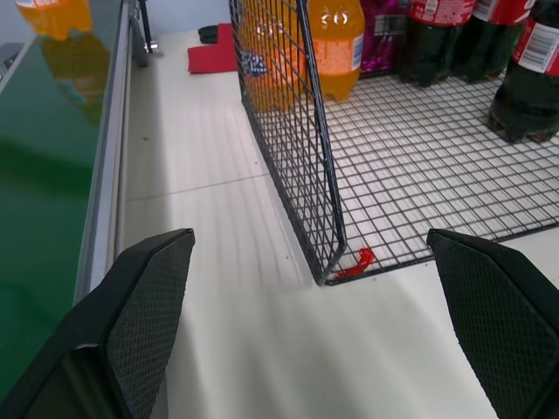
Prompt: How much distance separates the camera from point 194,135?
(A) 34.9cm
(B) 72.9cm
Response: (A)

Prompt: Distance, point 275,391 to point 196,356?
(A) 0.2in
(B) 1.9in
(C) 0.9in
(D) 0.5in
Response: (B)

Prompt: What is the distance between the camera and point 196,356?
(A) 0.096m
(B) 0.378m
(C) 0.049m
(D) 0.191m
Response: (D)

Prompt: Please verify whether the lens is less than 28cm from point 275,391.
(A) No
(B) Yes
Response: (B)

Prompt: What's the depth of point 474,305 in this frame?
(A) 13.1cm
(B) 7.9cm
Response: (B)

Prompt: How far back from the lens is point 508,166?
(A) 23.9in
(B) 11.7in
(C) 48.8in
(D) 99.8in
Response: (B)

